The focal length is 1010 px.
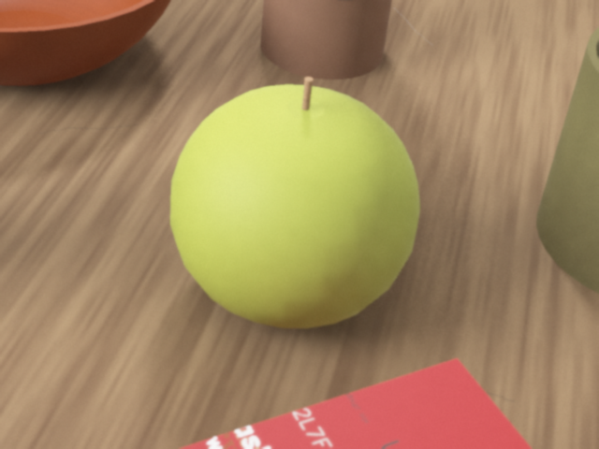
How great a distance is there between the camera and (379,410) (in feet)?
0.774

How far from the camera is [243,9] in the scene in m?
0.518

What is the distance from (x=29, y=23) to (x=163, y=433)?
0.253m

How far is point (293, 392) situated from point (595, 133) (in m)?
0.135

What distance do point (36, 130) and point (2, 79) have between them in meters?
0.025

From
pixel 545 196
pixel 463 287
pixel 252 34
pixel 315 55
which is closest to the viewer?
pixel 463 287

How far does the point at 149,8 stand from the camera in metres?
0.415

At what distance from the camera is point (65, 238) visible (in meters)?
0.363

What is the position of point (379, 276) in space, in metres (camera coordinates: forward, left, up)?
(0.307, -0.024, -0.016)

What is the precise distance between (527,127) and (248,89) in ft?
0.413

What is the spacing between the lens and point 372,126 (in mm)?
310

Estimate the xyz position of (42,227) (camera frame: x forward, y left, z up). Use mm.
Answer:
(367, 93, -1)

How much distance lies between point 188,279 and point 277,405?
6.4 centimetres

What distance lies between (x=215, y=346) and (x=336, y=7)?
18.5cm

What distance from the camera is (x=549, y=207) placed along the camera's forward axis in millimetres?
379

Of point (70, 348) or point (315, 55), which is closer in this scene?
point (70, 348)

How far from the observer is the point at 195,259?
1.011 feet

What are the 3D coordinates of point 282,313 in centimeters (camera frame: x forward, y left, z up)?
(30.6, 0.5, -2.7)

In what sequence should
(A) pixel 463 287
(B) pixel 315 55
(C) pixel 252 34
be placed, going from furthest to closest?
(C) pixel 252 34
(B) pixel 315 55
(A) pixel 463 287

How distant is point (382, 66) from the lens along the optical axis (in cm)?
48.4

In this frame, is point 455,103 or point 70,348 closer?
point 70,348

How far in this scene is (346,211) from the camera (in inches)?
11.50
